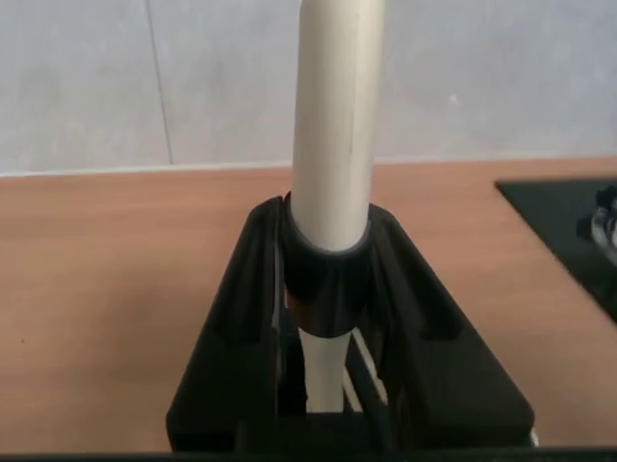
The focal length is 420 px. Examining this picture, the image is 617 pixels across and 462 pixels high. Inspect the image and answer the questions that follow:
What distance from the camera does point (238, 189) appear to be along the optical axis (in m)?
0.633

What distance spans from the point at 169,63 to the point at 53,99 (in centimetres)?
17.7

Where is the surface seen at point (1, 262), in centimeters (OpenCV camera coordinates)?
(-35.6, 3.7, 46.4)

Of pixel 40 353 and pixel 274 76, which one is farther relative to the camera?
pixel 274 76

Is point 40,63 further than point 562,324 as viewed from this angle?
Yes

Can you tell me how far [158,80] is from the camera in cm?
59.1

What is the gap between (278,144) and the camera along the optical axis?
26.80 inches

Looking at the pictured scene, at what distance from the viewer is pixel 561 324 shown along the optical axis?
15.26 inches

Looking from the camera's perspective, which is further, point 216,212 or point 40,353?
point 216,212

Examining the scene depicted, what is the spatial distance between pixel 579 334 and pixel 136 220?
514 millimetres

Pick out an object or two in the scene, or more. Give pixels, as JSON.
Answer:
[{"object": "cream utensil handle", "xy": [333, 116]}]

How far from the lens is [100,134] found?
0.634 m

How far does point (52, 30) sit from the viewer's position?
52.0 centimetres

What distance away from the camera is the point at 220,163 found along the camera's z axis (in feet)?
2.267

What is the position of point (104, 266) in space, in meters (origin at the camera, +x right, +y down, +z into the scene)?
(-0.242, 0.042, 0.484)

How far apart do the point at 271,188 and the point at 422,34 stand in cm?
29.2

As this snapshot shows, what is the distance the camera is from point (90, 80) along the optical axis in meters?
0.574

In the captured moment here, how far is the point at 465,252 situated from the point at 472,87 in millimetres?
253
